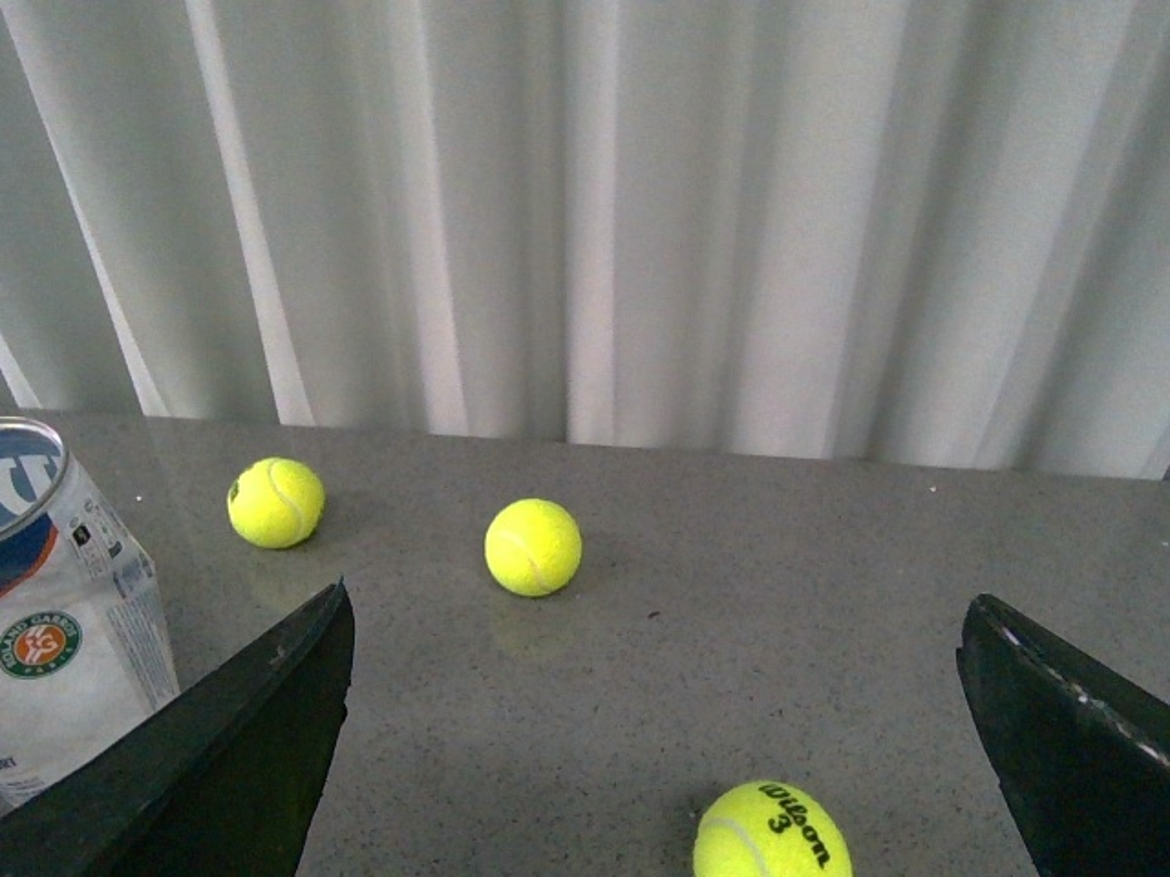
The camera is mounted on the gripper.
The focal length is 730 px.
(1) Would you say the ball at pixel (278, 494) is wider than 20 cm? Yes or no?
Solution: No.
